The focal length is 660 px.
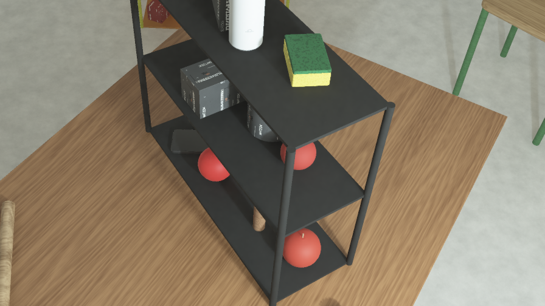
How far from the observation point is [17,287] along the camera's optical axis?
119.4cm

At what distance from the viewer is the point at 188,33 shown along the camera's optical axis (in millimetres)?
1048

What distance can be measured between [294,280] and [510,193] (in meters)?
1.438

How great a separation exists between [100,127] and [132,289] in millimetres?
427

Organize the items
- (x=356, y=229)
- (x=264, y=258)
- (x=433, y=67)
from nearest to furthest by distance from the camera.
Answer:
(x=356, y=229) → (x=264, y=258) → (x=433, y=67)

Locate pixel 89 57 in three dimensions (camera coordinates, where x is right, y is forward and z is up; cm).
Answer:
(-77.4, 277.6, 40.4)

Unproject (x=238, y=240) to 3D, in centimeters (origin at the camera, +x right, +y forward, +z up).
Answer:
(-6.7, 128.4, -17.2)

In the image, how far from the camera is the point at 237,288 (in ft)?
4.003

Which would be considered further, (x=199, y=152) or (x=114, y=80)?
(x=114, y=80)

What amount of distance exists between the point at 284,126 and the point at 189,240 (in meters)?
0.459

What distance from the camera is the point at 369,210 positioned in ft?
4.462

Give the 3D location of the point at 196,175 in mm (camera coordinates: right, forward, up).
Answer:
(-160, 1389, -47)

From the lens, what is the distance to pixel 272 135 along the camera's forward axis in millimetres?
1161

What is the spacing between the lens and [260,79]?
980 millimetres

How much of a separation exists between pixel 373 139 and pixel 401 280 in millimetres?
369

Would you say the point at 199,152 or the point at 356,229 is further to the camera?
the point at 199,152

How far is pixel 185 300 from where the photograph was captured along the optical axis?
119.6 cm

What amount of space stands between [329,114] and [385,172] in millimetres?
531

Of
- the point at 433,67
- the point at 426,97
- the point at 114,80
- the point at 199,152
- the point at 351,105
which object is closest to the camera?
the point at 351,105

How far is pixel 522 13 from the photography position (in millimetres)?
2381

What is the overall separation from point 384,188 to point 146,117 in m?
0.538

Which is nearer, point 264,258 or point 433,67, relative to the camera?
point 264,258

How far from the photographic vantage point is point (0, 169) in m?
2.342
